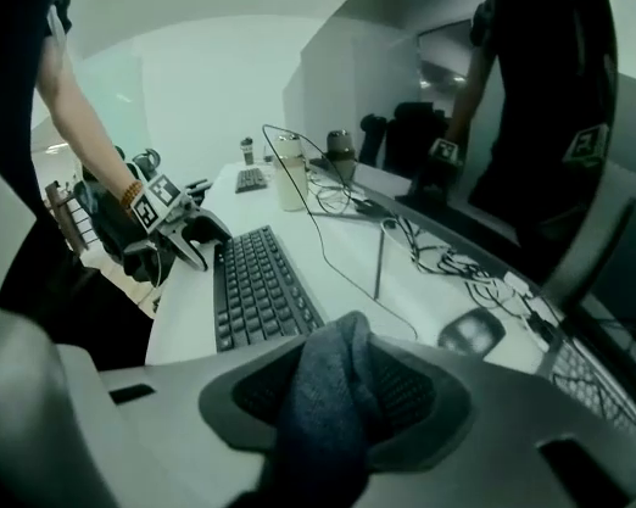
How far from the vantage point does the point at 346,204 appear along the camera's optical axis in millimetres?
549

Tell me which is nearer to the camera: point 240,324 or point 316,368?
point 316,368

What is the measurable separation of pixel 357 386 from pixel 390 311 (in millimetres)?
173

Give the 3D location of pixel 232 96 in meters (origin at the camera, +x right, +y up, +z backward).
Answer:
(-1.018, 1.754, -1.596)

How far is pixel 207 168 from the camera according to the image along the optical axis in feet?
6.408

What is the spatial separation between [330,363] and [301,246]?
1.002 feet

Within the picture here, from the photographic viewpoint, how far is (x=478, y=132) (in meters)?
0.107

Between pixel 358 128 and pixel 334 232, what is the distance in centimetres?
22.4

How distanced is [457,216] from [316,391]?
0.200m

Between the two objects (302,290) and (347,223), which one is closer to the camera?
(302,290)

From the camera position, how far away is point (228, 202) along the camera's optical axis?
652mm

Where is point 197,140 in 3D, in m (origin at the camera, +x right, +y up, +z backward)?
(-1.436, 1.299, -1.753)

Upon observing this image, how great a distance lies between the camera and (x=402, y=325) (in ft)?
0.701

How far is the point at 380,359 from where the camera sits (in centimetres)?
7.8

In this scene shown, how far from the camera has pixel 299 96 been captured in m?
0.542

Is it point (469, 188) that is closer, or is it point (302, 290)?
point (469, 188)

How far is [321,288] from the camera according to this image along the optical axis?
0.284m

